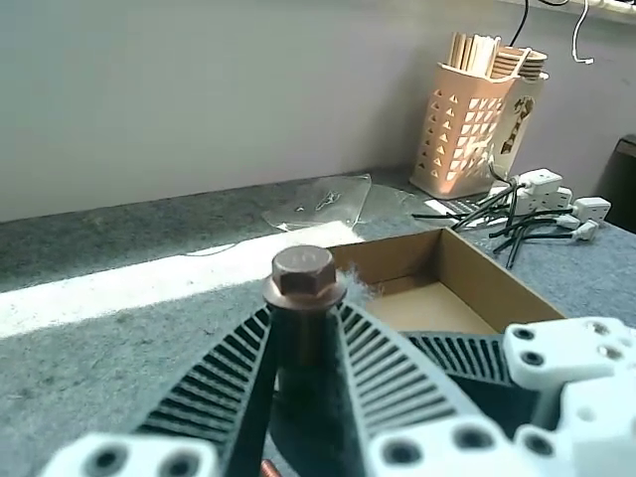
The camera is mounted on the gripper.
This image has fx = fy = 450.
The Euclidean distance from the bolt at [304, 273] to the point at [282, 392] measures 3.9 cm.
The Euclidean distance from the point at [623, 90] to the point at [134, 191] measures 98.6 cm.
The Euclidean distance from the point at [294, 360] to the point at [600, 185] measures 121.3 cm.
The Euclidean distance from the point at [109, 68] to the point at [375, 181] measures 35.1 cm.
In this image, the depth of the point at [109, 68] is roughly 40.8 cm.
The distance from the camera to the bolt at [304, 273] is 11.0 cm.
